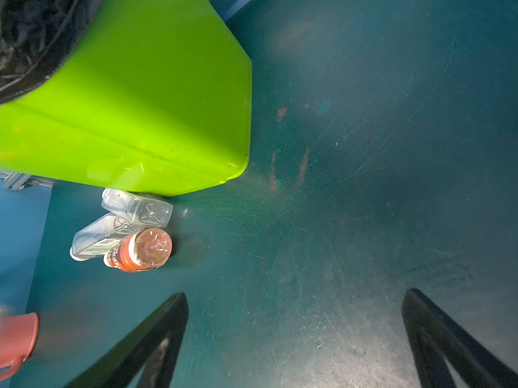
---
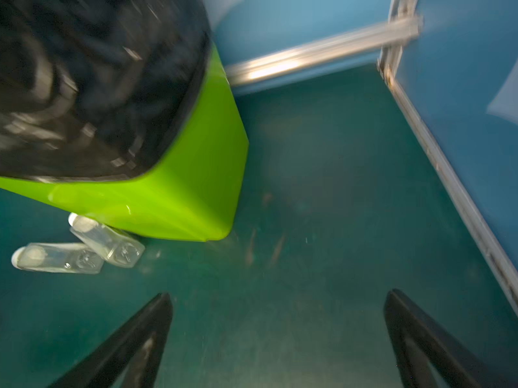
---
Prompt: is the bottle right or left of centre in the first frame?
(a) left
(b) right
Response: (a)

